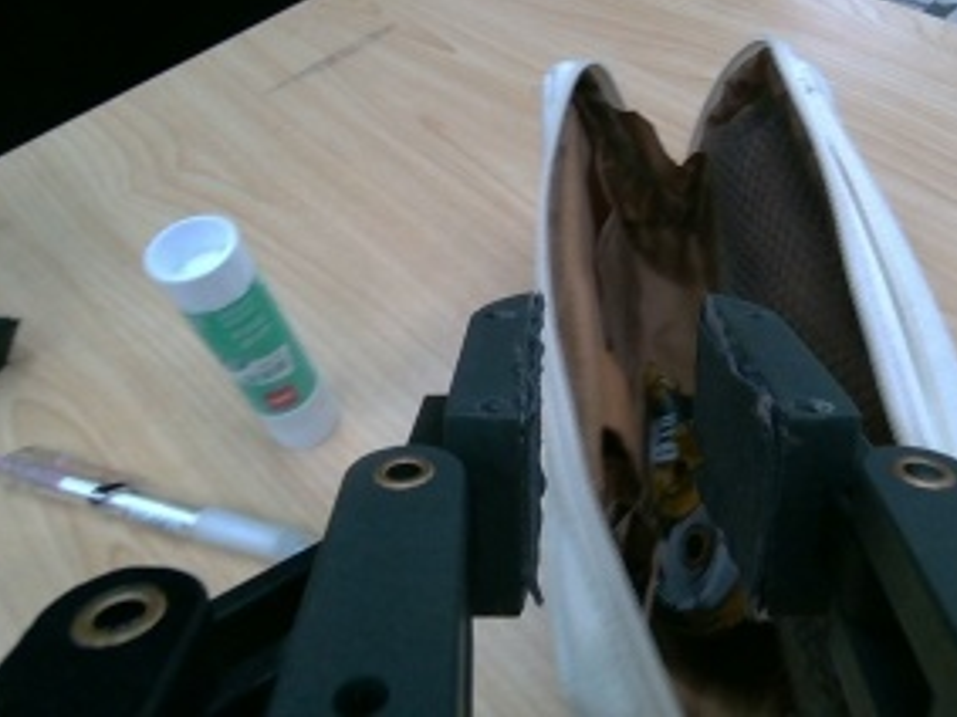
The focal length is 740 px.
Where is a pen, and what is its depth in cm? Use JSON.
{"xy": [45, 471], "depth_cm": 26.2}
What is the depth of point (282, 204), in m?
0.355
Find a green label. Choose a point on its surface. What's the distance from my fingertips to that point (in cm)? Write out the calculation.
Where the fingertips would meet: pixel (617, 353), depth ≈ 11.2 cm
Green label: pixel (245, 333), depth ≈ 21.7 cm
Forward = object depth - fingertip depth = 21.7 - 11.2 = 10.5 cm
Right of the fingertips ≈ -10.2 cm
Down from the fingertips ≈ 0.0 cm
Total distance = sqrt(forward^2 + right^2 + down^2) = sqrt(10.5^2 + (-10.2)^2 + 0.0^2) = 14.6 cm
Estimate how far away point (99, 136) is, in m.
0.401
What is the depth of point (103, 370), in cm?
30.0
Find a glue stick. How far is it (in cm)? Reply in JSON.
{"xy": [201, 265], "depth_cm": 19.9}
